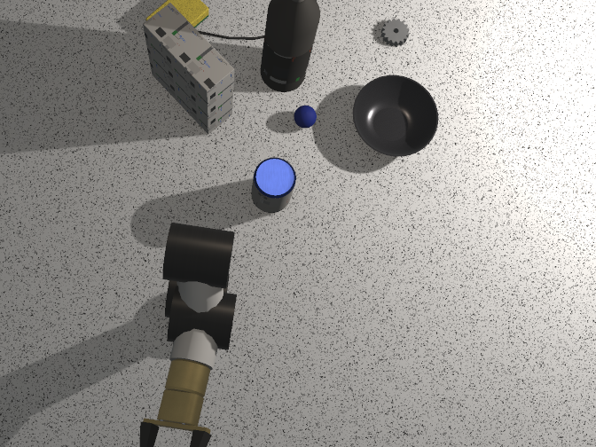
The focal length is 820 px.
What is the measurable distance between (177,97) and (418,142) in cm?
45.8

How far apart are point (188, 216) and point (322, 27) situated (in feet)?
1.518

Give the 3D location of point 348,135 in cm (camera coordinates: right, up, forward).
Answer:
(9.7, 16.8, 157.2)

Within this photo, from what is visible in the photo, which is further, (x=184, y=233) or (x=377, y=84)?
(x=377, y=84)

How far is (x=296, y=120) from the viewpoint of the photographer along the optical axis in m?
1.538

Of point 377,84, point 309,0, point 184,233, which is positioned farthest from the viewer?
point 377,84

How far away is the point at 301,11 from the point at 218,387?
65.3 centimetres

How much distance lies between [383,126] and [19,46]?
709mm

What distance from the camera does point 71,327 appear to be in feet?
4.715

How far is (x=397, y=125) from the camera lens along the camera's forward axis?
1.582 m

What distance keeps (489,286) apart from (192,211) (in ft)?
1.855

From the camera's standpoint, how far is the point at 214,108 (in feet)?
4.743

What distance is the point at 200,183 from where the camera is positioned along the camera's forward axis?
1522mm

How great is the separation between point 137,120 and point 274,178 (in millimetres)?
309

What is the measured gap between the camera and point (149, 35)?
54.29 inches

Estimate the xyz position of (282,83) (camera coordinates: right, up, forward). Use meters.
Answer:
(-0.029, 0.262, 1.542)

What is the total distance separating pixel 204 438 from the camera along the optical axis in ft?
3.639

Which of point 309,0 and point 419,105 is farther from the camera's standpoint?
point 419,105

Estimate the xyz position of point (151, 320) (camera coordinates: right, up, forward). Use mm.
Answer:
(-260, -172, 1454)

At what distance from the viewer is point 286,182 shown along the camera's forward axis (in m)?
1.423

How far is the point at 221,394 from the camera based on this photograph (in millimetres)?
1435

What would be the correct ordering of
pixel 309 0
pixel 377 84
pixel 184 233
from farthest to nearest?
pixel 377 84
pixel 309 0
pixel 184 233
